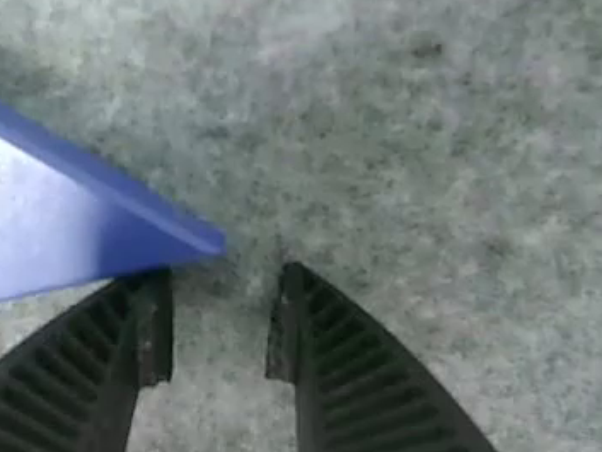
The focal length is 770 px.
[request] What's the camera depth reading for the surface at (556, 144), in centimetres?
[reply] approximately 12.0 centimeters
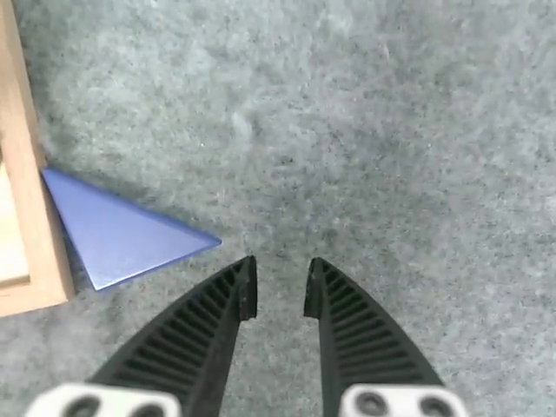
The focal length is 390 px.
[request] What's the camera depth reading for the surface at (551, 327), in centimetres?
[reply] approximately 16.6 centimeters
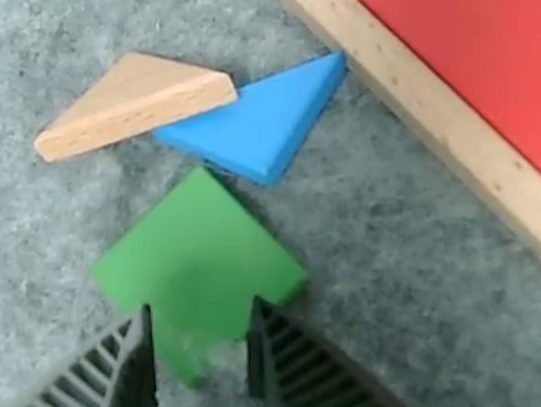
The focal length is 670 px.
[request] What's the camera depth reading for the surface at (128, 286), in centimetres?
[reply] approximately 13.6 centimeters
